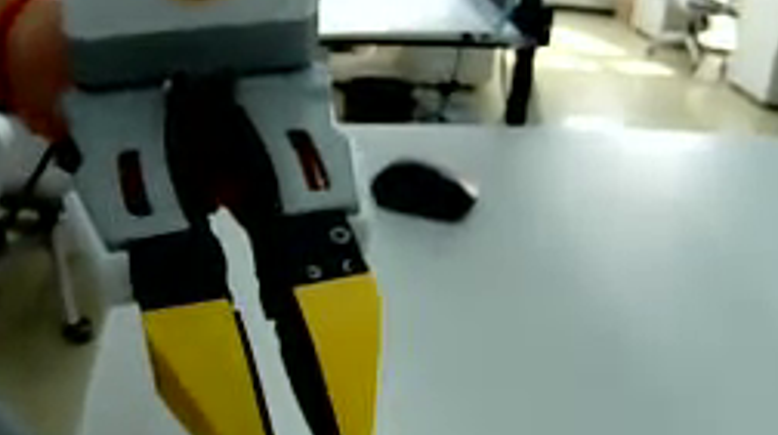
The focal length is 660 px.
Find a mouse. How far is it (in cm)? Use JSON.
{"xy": [412, 186], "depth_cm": 59.9}
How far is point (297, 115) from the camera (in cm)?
19.7
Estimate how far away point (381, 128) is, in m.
0.764
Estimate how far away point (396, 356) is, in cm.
43.5
